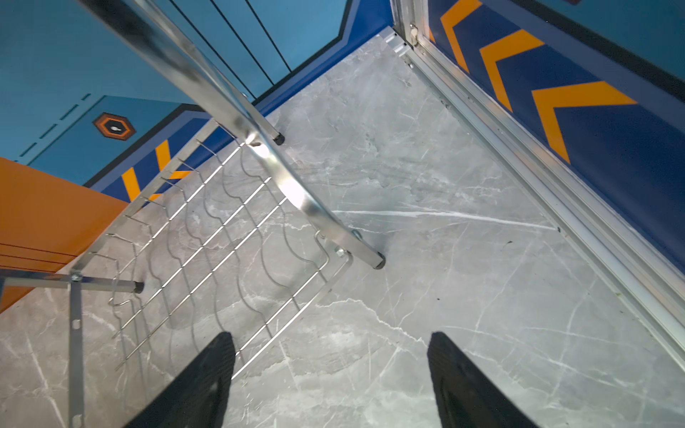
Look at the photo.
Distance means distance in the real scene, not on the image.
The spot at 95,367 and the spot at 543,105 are 66.9 centimetres apart.
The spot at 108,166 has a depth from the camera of 40.2 centimetres.
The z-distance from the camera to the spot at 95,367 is 36.2 centimetres.
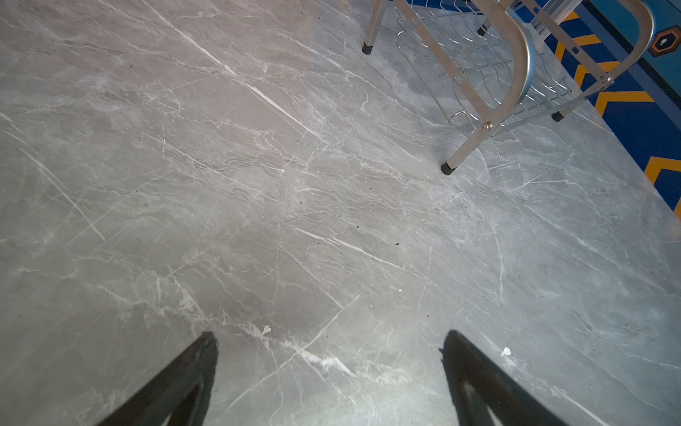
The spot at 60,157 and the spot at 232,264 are 18.4 centimetres apart.
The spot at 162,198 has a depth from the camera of 22.9 centimetres.
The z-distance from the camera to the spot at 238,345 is 19.9 centimetres.
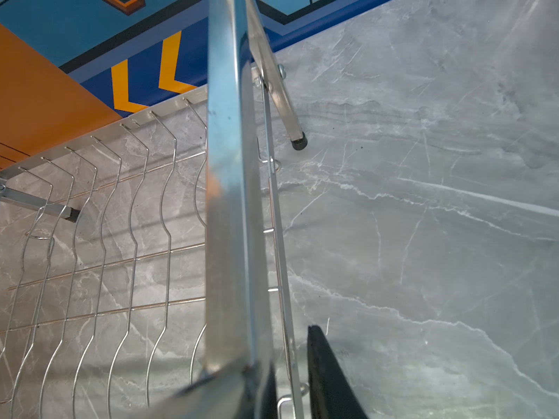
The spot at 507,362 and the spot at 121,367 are 31.0 centimetres apart.
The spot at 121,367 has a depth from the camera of 22.9 centimetres.
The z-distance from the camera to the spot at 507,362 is 14.8 centimetres.
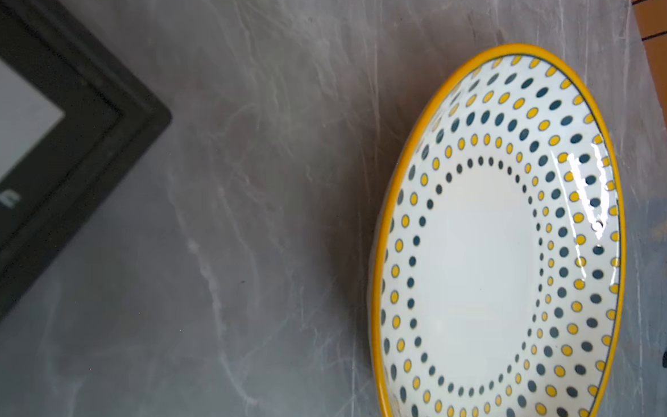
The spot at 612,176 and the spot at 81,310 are 26.9 centimetres apart.
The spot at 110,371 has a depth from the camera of 11.1 centimetres.
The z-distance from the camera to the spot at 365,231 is 16.8 centimetres.
